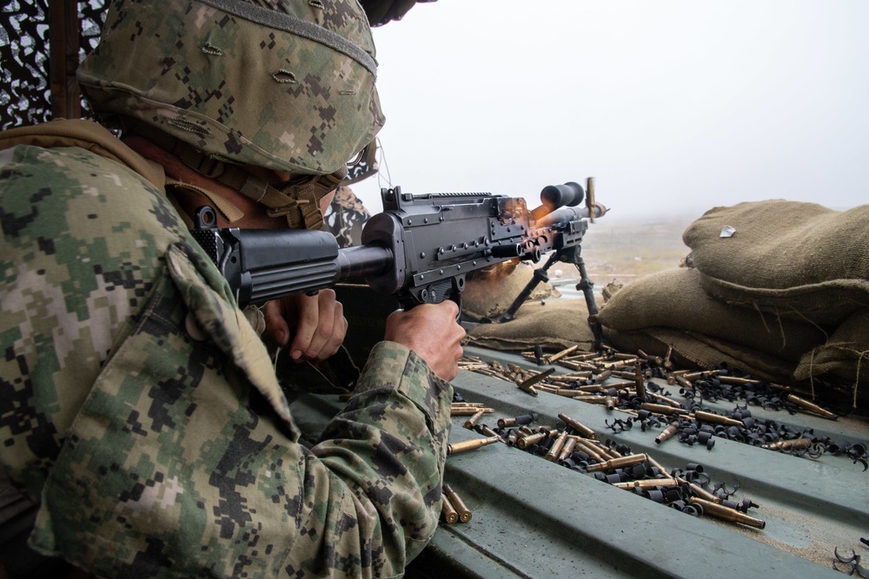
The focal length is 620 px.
1. closest to cam between the camouflage sleeve located at [390, 455] and the machine gun located at [404, 245]?
the camouflage sleeve
2. How far away from the viewer does the surface at [137, 364] sit in cm?
45.1cm
3. I'd like the distance from the camera to the surface at [177, 280]. Report lengths in cm.
46.1cm
